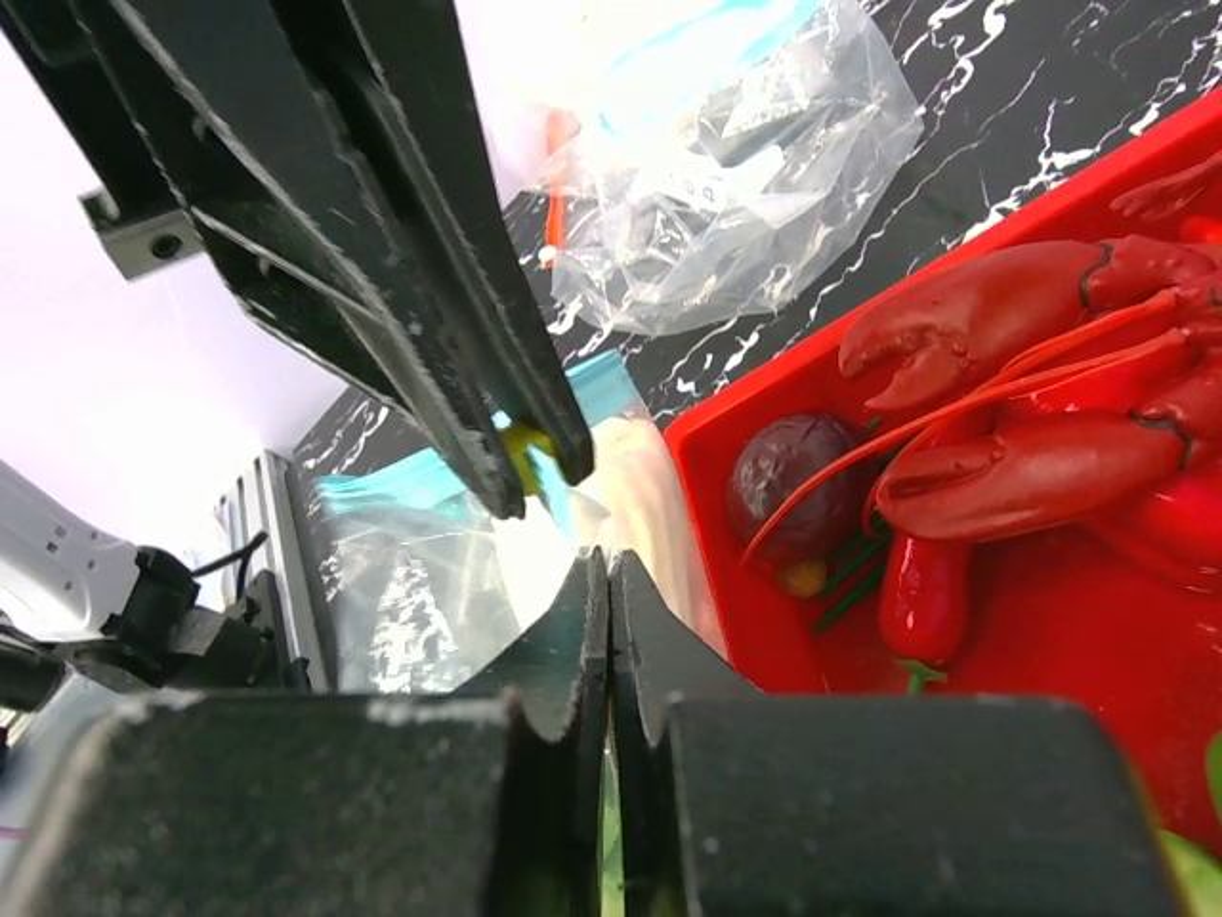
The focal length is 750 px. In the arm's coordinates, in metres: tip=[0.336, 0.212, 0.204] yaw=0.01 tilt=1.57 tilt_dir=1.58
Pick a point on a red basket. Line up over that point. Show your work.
Red basket: at (1075, 625)
Spot straight below the gripper: (609, 564)
Gap right in the picture ≈ 0.072 m
Gap up in the picture ≈ 0.043 m, ignoring height (the point only appears below the landing spot because of the viewpoint)
Picture right, in the arm's axes = (cos(yaw), sin(yaw)) = (cos(0.01), sin(0.01)) = (1.000, 0.010)
Picture up, in the arm's axes = (-sin(yaw), cos(yaw)) = (-0.010, 1.000)
Move = gap right · picture right + gap up · picture up = 0.072 · (1.000, 0.010) + 0.043 · (-0.010, 1.000) = (0.072, 0.044) m
Goal = tip + move = (0.336, 0.212) + (0.072, 0.044) = (0.408, 0.256) m
Length of the move = √(0.072² + 0.044²) = 0.084 m
Already lined up (within 0.02 m)? 0.084 ≥ 0.02, so no
